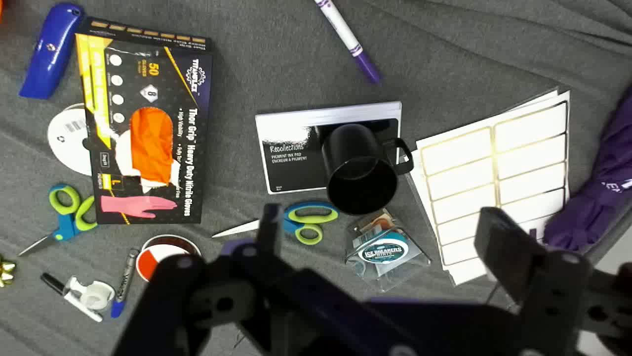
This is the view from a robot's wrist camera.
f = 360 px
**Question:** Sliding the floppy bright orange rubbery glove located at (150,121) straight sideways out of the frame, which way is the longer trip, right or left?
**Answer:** right

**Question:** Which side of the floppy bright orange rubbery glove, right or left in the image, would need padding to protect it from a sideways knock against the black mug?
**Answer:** right

